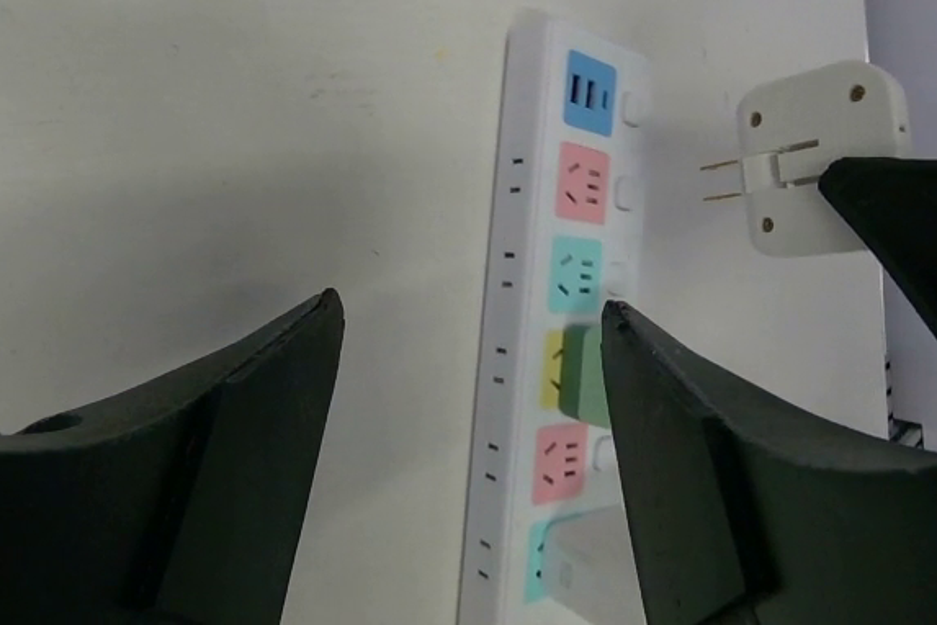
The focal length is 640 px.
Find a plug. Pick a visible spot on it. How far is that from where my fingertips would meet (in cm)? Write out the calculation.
Where the fingertips would meet: pixel (469, 312), depth: about 14.9 cm
Plug: pixel (811, 118), depth: about 22.0 cm
Ahead = object depth - fingertip depth = 22.0 - 14.9 = 7.1 cm
Right of the fingertips: about 11.5 cm
Down from the fingertips: about -5.8 cm
Total distance = sqrt(ahead^2 + right^2 + down^2) = sqrt(7.1^2 + 11.5^2 + (-5.8)^2) = 14.7 cm
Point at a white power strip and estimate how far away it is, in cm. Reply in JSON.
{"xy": [568, 187], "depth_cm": 28.3}
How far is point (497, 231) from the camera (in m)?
0.288
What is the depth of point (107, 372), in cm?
19.4
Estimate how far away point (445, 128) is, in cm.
27.7
